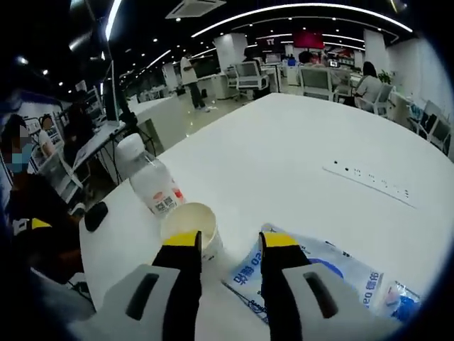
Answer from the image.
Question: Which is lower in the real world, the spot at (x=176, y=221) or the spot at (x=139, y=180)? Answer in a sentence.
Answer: The spot at (x=176, y=221) is lower.

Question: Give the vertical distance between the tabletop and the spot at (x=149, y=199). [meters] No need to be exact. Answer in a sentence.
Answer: It's 0.10 metres up.

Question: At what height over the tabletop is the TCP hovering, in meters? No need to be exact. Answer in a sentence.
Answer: The drop is 0.09 metres.

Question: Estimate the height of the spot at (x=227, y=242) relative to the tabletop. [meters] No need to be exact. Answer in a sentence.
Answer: It's 0.00 metres up.

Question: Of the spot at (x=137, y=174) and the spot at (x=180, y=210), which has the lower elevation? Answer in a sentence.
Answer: The spot at (x=180, y=210) is lower.

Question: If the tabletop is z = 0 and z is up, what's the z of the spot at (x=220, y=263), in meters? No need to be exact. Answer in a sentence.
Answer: Its height is 0.00 metres.

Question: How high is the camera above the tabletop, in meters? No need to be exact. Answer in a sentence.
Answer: The camera is at 0.22 metres.

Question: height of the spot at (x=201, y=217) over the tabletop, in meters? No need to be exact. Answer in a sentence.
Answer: Its height is 0.07 metres.

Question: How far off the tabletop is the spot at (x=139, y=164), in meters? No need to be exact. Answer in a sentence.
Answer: It's 0.15 metres up.

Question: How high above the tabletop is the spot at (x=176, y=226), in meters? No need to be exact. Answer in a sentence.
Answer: Its height is 0.07 metres.

